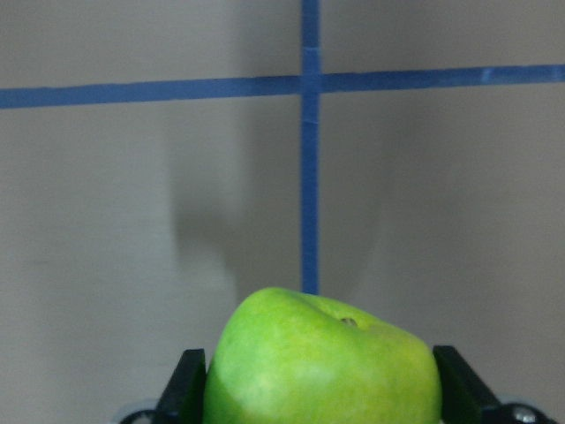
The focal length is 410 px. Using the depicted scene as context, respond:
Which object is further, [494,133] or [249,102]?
[494,133]

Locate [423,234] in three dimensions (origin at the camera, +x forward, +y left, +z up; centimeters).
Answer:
(24.5, -8.3, -1.2)

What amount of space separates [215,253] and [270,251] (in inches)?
1.21

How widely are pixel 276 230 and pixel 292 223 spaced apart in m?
0.010

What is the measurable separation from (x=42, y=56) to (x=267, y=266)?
0.158 m

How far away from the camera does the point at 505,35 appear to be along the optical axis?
0.236 m

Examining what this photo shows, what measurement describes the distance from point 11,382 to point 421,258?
0.242m

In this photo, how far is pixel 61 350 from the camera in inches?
8.83

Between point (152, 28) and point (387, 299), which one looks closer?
point (152, 28)

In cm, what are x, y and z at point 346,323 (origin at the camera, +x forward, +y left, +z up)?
(17.3, -2.6, -4.6)

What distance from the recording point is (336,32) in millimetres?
223

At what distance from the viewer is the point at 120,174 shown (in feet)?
0.712

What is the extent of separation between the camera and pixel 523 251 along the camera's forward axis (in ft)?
0.837

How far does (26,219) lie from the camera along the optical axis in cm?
21.3

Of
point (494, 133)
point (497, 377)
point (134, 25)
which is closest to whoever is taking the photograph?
point (134, 25)

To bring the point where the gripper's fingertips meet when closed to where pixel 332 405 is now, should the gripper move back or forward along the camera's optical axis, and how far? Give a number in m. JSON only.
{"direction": "back", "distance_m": 0.018}

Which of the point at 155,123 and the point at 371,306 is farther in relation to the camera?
the point at 371,306

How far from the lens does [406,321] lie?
251 millimetres

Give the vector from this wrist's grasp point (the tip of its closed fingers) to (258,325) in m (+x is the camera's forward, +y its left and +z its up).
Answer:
(0.003, 0.023, 0.013)

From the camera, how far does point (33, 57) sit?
20.4 centimetres

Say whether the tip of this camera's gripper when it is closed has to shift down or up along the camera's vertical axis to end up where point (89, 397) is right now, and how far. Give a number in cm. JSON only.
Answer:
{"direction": "down", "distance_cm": 4.6}

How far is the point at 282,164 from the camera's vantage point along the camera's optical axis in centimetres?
22.8

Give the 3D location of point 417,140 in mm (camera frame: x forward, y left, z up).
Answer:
(237, -76, 42)

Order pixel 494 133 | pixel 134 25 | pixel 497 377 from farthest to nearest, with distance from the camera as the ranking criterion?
pixel 497 377, pixel 494 133, pixel 134 25

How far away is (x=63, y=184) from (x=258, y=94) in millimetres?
113

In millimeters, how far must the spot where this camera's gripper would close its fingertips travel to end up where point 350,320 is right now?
27

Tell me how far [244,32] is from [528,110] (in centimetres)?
17.2
